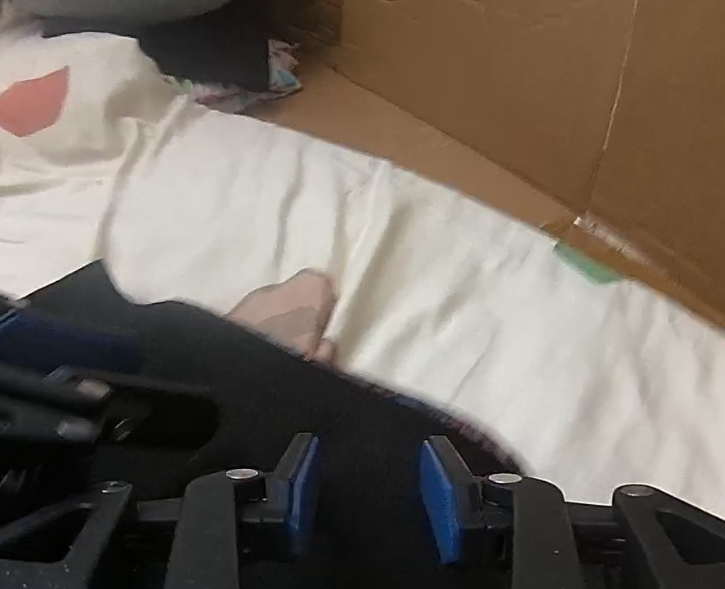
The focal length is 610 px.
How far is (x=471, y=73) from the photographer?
0.41 metres

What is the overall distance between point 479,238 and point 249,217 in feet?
0.41

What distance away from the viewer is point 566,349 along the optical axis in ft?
0.86

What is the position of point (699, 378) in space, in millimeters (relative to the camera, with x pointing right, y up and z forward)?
(152, -38, 246)

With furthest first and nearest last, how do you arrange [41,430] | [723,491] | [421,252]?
[421,252] → [723,491] → [41,430]

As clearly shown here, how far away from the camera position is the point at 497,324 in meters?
0.28

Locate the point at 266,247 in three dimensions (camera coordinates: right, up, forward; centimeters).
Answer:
(-5.0, 2.4, 31.5)

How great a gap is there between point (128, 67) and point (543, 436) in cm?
37.3

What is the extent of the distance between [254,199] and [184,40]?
0.712 ft

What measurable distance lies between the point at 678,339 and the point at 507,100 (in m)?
0.21

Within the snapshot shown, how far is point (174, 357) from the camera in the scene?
0.20 m

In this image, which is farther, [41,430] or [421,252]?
[421,252]

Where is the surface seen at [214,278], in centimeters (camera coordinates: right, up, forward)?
(-7.4, 0.8, 30.2)

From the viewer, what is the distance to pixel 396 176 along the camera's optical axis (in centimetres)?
36.0

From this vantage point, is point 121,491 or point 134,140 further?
point 134,140

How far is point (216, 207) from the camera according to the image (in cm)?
34.2

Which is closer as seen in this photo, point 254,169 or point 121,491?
point 121,491

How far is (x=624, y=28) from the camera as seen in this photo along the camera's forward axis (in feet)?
0.97

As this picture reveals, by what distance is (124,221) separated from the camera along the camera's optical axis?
334 millimetres

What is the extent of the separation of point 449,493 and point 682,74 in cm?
27.6

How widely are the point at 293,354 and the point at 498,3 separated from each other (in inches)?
11.34

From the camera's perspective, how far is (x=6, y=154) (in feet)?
1.23

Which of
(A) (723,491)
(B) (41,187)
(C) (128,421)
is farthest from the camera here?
(B) (41,187)
